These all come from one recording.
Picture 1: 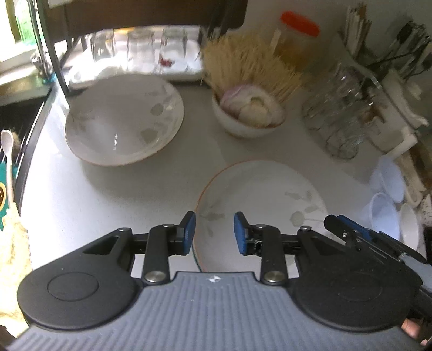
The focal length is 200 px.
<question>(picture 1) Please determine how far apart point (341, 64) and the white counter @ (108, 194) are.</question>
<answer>approx 53.1 centimeters</answer>
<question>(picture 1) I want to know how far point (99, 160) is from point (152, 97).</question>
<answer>The distance is about 14.5 centimeters.</answer>
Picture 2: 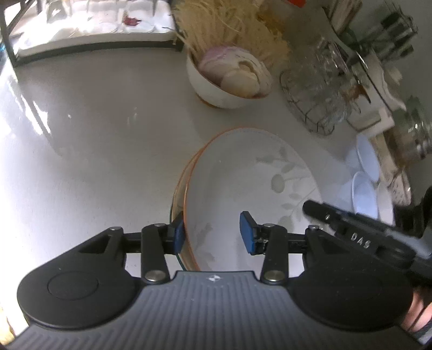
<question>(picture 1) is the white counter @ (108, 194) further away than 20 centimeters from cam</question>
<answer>Yes</answer>
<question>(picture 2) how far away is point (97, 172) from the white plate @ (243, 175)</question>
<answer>My estimate is 15.2 centimeters.</answer>
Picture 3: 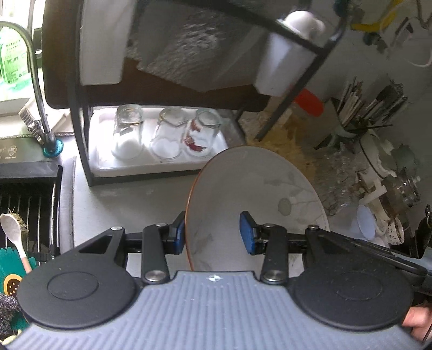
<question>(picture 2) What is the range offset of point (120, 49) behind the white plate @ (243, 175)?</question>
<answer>4.5 centimeters.</answer>
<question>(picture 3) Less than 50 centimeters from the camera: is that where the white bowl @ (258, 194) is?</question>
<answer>Yes</answer>
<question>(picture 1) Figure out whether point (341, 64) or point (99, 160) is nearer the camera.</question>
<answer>Point (99, 160) is closest.</answer>
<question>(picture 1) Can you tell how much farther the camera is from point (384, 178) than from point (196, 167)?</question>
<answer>6.0 centimeters farther.</answer>
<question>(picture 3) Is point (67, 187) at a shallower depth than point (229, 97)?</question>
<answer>Yes</answer>
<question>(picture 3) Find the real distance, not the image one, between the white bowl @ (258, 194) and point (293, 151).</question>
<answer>Looks like 18.1 centimeters.</answer>
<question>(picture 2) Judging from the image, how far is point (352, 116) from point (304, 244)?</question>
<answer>Somewhere around 51.5 centimeters.</answer>
